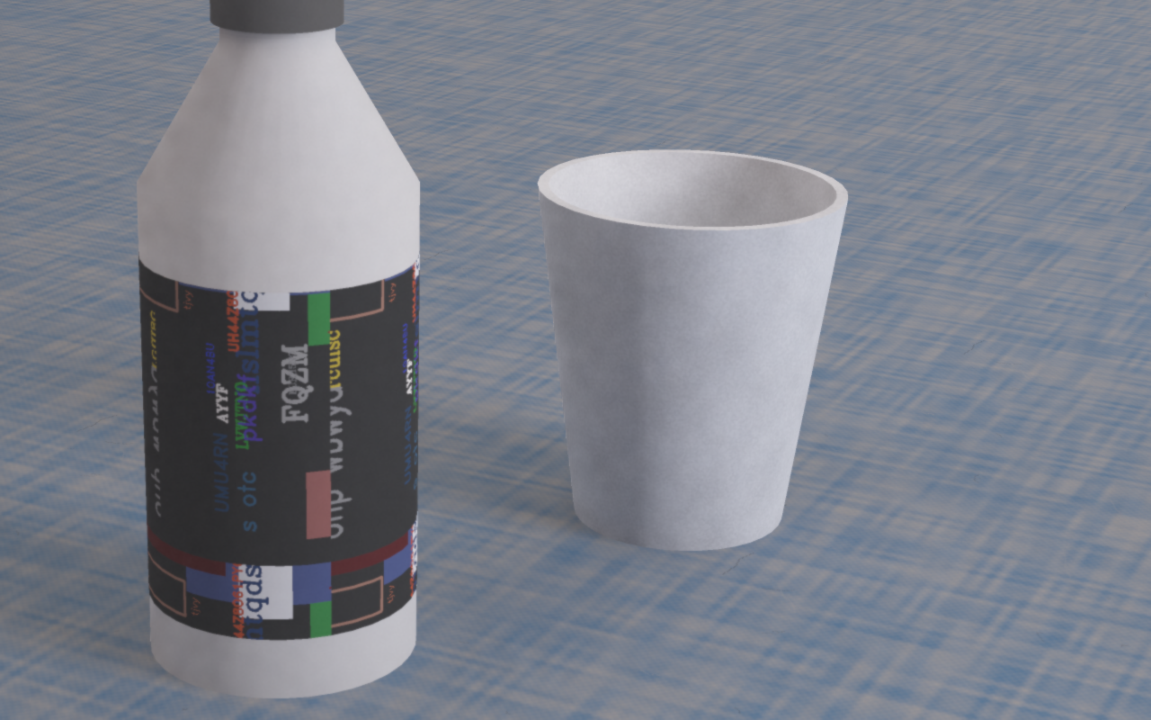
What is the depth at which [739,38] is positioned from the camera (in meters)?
1.318

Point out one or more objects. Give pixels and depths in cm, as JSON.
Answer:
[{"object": "cup", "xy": [686, 336], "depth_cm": 62.2}]

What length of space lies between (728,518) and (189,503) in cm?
16.3

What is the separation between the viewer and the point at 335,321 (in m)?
0.536

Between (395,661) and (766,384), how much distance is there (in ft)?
0.420

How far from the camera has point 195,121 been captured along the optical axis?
53.6 centimetres

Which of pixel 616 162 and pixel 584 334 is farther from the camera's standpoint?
pixel 616 162

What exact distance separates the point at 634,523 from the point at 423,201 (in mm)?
356

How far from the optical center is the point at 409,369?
560 millimetres

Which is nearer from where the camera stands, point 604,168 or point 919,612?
point 919,612

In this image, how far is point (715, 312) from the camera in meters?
0.620

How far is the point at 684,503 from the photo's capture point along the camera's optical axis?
2.114 feet

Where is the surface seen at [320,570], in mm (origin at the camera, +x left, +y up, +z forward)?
(59, -48, 554)

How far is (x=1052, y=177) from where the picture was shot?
1047 millimetres

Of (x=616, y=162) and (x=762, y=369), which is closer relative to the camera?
(x=762, y=369)

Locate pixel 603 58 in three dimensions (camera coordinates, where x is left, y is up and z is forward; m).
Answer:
(-0.015, 0.157, 1.256)

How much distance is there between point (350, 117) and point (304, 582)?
10.7 cm

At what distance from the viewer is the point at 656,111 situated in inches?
45.11
